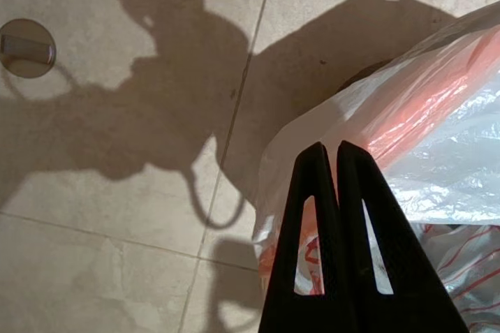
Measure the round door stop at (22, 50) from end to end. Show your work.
Actual span ≈ 6.0 cm
Endpoints: (5, 68), (45, 28)
Apparent span = sqrt((45 - 5)^2 + (68 - 28)^2) = 57 px
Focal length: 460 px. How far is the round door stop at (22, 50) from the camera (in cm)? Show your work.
Distance from the camera = focal length * actual span / apparent span = 460 * 6.0 / 57 = 48.4 cm
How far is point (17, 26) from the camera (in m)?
0.469
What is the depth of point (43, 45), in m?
0.474
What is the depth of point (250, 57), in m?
0.490
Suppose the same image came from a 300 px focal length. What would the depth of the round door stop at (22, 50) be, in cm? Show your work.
Distance from the camera = focal length * actual span / apparent span = 300 * 6.0 / 57 = 31.6 cm
